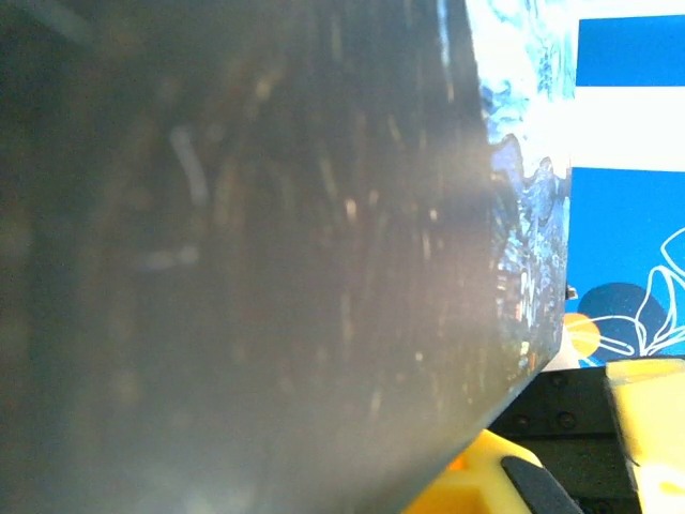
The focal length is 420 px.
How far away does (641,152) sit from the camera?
22.01 inches

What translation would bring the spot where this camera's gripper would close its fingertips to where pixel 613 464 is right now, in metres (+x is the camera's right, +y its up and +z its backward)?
(0.092, -0.037, -0.050)

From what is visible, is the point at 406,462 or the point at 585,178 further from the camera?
the point at 585,178

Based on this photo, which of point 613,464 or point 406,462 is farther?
point 613,464

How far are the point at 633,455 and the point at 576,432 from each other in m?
0.080

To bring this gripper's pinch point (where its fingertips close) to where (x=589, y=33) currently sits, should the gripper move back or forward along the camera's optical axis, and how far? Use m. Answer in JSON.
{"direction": "forward", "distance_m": 0.490}

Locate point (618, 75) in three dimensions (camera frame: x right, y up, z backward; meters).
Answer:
(0.378, 0.248, -0.572)

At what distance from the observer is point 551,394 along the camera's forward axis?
0.536 feet

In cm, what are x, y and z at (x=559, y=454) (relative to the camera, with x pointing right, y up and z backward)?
(8.0, -7.4, -15.5)

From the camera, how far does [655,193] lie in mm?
551

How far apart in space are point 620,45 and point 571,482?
63.9 centimetres

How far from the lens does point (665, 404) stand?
8.7cm

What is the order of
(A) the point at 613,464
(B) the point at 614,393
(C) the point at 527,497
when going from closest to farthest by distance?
(C) the point at 527,497 < (B) the point at 614,393 < (A) the point at 613,464

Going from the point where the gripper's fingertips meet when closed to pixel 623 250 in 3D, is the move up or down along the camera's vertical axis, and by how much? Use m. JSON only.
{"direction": "up", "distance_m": 0.043}

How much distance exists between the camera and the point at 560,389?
0.162m

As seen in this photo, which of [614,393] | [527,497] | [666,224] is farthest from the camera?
[666,224]

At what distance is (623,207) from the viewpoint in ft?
1.833

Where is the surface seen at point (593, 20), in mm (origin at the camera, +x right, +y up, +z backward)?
(351, 330, -584)

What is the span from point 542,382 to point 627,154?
534mm

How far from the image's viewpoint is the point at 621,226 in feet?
1.828

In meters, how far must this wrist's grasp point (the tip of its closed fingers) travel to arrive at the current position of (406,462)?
0.037

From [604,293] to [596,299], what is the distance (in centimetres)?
1.2

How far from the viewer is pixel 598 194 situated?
56.7cm

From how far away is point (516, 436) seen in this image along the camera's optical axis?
0.167 meters

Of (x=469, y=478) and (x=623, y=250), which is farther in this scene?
(x=623, y=250)

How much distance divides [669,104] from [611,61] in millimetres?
94

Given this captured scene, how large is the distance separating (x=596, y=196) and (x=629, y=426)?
572 mm
